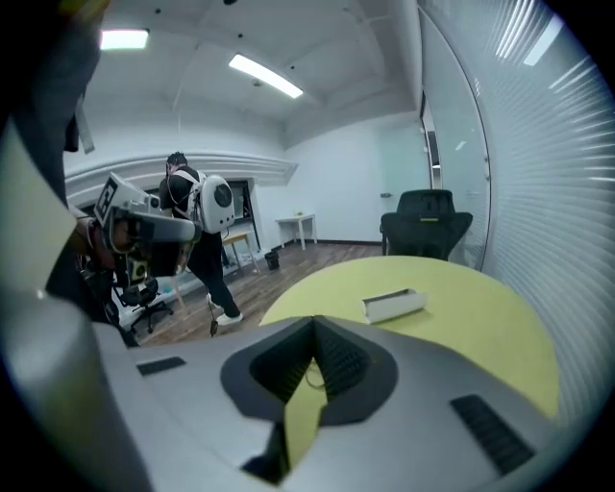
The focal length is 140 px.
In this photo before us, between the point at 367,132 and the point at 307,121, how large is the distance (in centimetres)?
151.4

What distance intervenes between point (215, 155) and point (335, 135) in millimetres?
2324

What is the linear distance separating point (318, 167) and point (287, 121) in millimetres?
1694

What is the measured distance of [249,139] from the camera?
2626 millimetres

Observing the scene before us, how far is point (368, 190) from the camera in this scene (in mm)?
2585

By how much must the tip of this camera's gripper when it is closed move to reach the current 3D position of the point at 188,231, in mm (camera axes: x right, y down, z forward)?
(-144, -70, 38)

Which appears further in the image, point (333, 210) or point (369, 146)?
point (333, 210)

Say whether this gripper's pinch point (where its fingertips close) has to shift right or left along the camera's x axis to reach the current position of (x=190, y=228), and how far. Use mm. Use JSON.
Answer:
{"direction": "left", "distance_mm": 142}

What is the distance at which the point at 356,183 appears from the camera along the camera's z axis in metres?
2.69

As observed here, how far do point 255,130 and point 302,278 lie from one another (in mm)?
3394

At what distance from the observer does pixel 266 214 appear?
3.32 metres

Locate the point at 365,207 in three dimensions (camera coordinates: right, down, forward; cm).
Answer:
(106.8, -75.1, 272.3)

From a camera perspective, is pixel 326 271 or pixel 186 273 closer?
pixel 326 271

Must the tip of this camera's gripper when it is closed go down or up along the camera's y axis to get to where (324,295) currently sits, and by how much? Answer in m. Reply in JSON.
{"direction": "down", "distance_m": 0.115}

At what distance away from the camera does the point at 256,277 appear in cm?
232.0

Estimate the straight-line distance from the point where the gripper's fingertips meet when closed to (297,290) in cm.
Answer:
42.1

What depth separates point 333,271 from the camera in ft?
2.00

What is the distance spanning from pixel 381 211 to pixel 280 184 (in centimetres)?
254.2

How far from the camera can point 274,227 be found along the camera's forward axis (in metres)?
3.53

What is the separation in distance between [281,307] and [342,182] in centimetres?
294.0

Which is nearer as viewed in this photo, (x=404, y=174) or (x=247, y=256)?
(x=404, y=174)

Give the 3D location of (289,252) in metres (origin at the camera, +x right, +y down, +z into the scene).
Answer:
(-0.521, 0.177, 3.334)

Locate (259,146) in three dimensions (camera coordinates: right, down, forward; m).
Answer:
(-1.207, -2.279, 2.856)

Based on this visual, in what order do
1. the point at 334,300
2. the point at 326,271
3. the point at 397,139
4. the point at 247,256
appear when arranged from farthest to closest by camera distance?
the point at 247,256
the point at 397,139
the point at 326,271
the point at 334,300

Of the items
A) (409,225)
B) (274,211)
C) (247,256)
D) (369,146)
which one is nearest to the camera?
(409,225)

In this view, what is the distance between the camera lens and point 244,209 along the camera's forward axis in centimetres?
329.5

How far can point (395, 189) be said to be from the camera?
2279 millimetres
